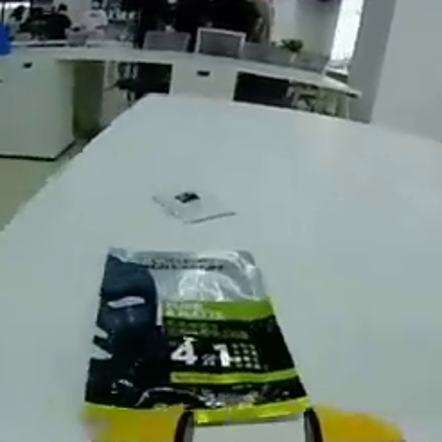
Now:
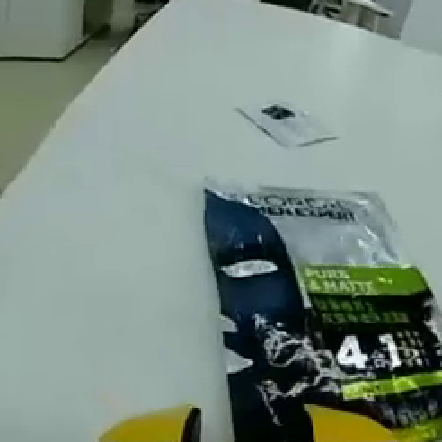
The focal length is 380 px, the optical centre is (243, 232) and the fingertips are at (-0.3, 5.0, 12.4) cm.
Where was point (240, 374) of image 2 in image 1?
[100, 364]
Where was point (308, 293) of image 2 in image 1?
[162, 317]
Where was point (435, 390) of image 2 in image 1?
[258, 385]
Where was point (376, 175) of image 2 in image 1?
[263, 239]
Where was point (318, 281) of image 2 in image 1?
[175, 310]
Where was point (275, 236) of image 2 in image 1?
[150, 282]
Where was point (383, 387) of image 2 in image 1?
[208, 378]
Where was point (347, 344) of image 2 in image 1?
[183, 347]
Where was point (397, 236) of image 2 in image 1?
[259, 280]
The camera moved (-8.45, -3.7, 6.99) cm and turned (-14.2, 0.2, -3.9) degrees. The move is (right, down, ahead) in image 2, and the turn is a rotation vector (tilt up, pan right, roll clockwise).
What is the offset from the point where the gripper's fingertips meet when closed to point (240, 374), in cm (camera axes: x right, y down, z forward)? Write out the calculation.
Same point in image 1: (100, 364)
Lens distortion: too large to triangulate
Depth ≈ 13.7 cm
Right of the camera ≈ -0.1 cm
Down from the camera ≈ 5.4 cm
From the fingertips = (right, down, depth) − fingertips = (-0.1, 5.4, 13.7) − (-0.3, 5.0, 12.4) = (0.2, 0.4, 1.3) cm
If I closed now, would that point be between the fingertips? maybe
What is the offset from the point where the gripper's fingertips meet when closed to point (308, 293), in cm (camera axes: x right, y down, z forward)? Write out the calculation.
Same point in image 1: (162, 317)
Lens distortion: small
With the camera's turn undone = (162, 317) rotated by (14.2, -0.2, 3.9) degrees = (160, 216)
Parallax in x = 160 − 308 = -148 px
Pixels from centre = 160 − 243 = -83 px
Depth = (focal length × move right − pixels from centre × move ahead) / parallax = (380 × (-8.45) − (-83) × 6.99) / (-148) = (-3211 − (-580.17)) / (-148) = -2630.83 / (-148) = 17.8 cm
Right of the camera = (x − centre x) × depth / focal length = (308 − 243) × 17.8 / 380 = 3.0 cm
Down from the camera = (y − centre y) × depth / focal length = (293 − 232) × 17.8 / 380 = 2.9 cm
From the fingertips = (right, down, depth) − fingertips = (3.0, 2.9, 17.8) − (-0.3, 5.0, 12.4) = (3.3, -2.1, 5.4) cm
If I closed now, would that point be between the fingertips? no
